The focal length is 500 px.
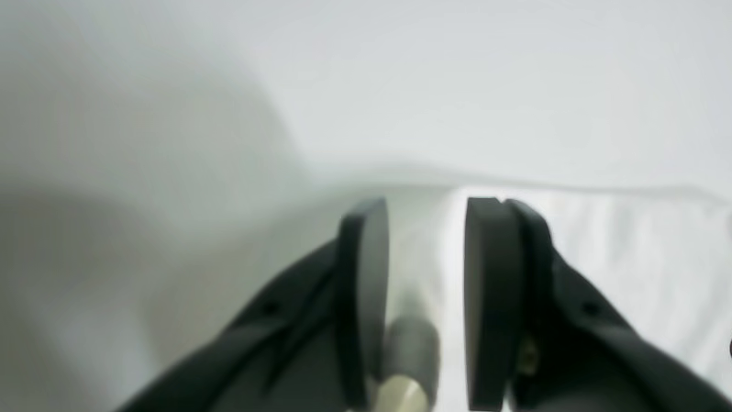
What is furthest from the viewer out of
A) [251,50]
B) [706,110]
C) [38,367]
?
[706,110]

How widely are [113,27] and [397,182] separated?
9.8 centimetres

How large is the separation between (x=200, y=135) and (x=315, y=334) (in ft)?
0.335

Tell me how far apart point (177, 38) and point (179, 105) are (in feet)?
0.073

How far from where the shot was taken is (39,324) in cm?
14.1

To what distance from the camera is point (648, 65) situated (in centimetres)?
24.0

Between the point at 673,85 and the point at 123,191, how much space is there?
0.249 meters

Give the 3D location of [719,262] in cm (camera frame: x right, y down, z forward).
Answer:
(17.1, 2.7, 21.8)

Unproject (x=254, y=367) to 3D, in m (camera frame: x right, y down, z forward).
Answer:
(-0.016, 0.024, 0.073)

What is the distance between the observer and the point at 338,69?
0.188m

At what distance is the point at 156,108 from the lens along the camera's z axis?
0.543ft

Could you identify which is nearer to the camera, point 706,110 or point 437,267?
point 437,267

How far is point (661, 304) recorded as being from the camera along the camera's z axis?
20.1 cm

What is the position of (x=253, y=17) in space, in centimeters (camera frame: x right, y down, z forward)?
(-3.6, -6.3, 18.3)

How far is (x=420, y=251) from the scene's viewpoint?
178 millimetres

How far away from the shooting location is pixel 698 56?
254 millimetres

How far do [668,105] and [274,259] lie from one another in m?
0.206

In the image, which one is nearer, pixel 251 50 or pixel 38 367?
pixel 38 367

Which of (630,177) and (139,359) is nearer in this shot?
(139,359)

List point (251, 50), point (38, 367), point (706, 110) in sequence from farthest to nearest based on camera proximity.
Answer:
point (706, 110) > point (251, 50) > point (38, 367)

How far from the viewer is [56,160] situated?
15.4 cm

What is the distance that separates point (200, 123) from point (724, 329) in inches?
9.33

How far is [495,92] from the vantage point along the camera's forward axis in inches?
8.14
